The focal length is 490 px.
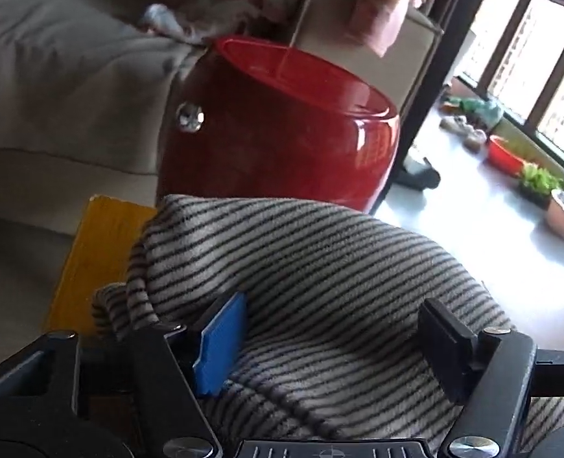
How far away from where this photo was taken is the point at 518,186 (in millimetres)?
2367

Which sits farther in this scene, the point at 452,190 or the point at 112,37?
the point at 452,190

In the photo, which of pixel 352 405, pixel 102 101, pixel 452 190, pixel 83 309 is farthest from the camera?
pixel 452 190

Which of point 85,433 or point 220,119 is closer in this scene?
point 85,433

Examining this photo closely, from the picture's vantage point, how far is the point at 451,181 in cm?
209.0

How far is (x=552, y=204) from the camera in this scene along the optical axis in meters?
2.064

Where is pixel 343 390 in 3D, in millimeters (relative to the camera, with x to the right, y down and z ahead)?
(16, 44, 124)

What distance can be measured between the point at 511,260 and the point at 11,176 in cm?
158.8

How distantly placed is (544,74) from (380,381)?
3.239 metres

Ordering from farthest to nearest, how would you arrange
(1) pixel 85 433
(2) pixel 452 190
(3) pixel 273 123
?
(2) pixel 452 190, (3) pixel 273 123, (1) pixel 85 433

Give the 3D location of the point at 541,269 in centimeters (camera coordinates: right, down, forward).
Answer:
(98.1, 17.1, 165.7)

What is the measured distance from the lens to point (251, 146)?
1.509 ft

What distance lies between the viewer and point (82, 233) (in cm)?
22.9

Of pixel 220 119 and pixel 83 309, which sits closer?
pixel 83 309

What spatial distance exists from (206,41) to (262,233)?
722mm

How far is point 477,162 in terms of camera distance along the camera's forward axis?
2471 mm

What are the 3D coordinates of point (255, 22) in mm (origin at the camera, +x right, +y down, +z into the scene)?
(-50, -342, 757)

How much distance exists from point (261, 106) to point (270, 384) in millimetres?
359

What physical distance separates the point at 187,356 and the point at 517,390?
6.7cm

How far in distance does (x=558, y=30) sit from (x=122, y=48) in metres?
2.961

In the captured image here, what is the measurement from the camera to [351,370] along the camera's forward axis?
130 mm

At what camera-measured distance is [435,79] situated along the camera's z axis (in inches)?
52.54

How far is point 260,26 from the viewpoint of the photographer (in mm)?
757
